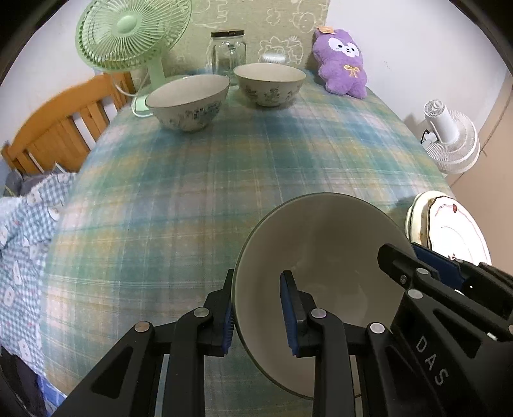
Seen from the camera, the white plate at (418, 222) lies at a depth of 6 in.
